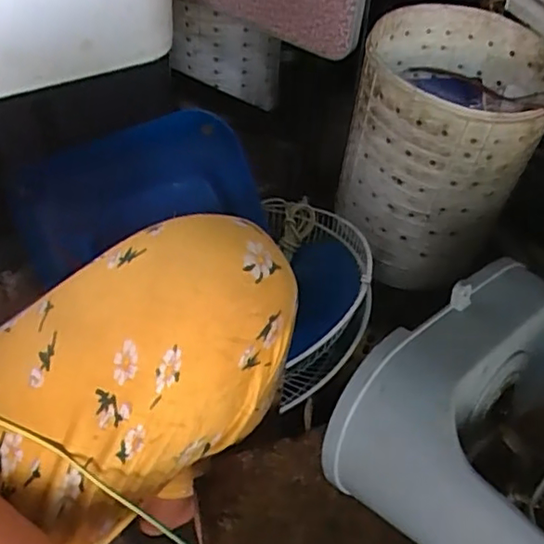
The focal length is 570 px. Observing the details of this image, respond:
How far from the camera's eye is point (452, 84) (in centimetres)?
77.0

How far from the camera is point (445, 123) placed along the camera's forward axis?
0.67 m

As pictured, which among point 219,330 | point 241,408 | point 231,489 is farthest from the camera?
point 231,489

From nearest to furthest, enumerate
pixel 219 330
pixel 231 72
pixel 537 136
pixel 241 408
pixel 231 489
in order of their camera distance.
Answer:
pixel 219 330, pixel 241 408, pixel 231 489, pixel 537 136, pixel 231 72

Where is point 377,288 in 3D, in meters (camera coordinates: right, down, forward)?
(0.171, 0.026, 0.931)

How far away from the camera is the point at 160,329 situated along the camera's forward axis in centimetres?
31.2

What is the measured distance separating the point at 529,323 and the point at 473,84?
50.8cm

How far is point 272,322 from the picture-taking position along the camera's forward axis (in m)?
0.33

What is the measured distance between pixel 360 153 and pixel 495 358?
0.51m

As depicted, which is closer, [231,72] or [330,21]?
[330,21]

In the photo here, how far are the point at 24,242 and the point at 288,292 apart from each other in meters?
0.51

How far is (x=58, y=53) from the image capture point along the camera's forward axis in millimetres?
625

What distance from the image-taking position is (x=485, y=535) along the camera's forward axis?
0.935ft

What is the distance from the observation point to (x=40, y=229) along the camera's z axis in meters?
0.72

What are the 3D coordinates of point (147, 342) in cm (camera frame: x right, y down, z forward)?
(-6.7, 3.7, 31.2)

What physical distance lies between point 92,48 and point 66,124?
0.10 metres

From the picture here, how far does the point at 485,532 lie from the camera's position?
0.934 ft

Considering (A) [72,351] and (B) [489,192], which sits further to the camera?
(B) [489,192]

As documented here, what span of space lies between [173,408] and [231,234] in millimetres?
104

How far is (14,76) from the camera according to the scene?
24.50 inches

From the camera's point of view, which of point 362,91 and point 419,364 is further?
point 362,91

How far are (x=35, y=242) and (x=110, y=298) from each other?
0.47 m

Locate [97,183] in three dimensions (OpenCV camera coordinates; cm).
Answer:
(-21.3, -10.9, 70.4)
